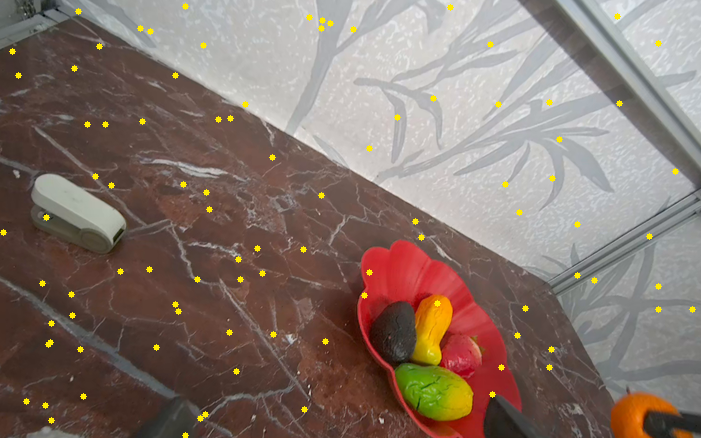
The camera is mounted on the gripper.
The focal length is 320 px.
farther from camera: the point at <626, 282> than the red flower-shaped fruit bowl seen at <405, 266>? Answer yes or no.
yes
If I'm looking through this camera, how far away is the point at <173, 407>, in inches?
It's 3.3 inches away.
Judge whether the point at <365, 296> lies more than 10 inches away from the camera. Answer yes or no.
yes
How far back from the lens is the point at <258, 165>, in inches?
Estimated at 18.4 inches.
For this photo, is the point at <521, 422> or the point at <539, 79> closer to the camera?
Pretty sure it's the point at <521, 422>.
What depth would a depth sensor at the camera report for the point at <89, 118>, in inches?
13.7 inches.
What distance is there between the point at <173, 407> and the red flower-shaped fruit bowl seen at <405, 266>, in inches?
About 15.9 inches, straight-line.
